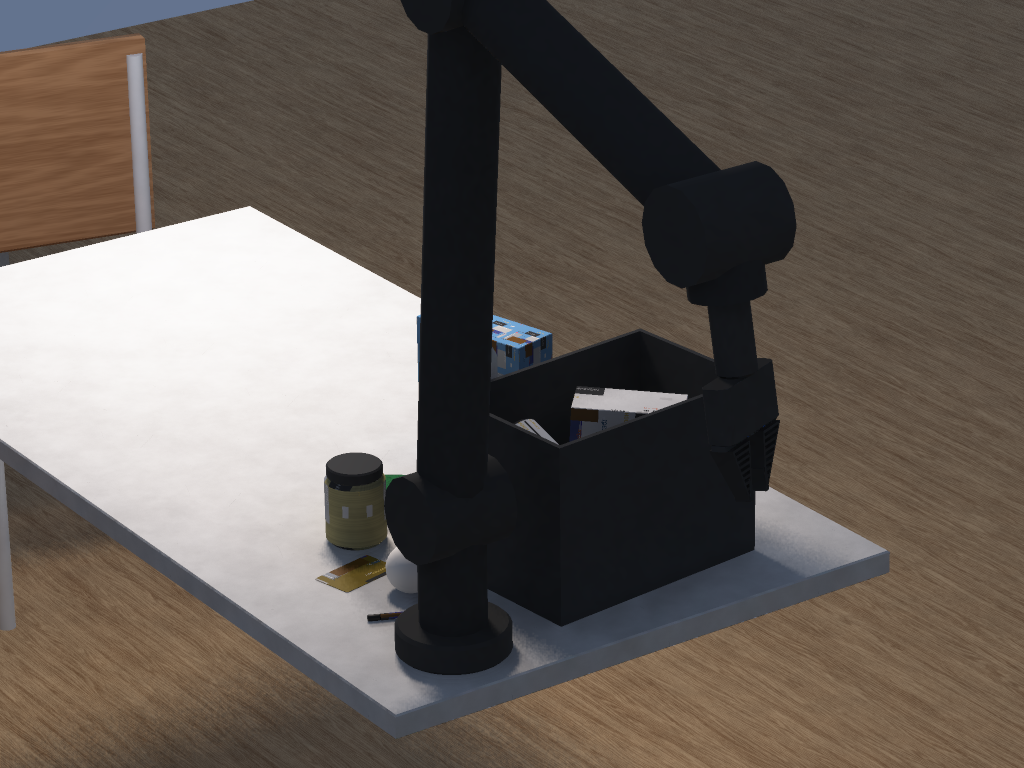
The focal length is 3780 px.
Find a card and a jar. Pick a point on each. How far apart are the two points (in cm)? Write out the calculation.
Card: at (355, 574), depth ~ 438.4 cm
Jar: at (355, 501), depth ~ 441.4 cm
Difference in the image plane ~ 8.4 cm
Depth difference = 441.4 - 438.4 = 3.0 cm
Straight-line distance = sqrt(difference in the image plane**2 + depth difference**2) = sqrt(8.4**2 + 3.0**2) = 8.9 cm
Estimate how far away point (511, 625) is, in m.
4.189
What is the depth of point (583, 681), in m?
5.995
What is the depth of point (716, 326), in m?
3.611
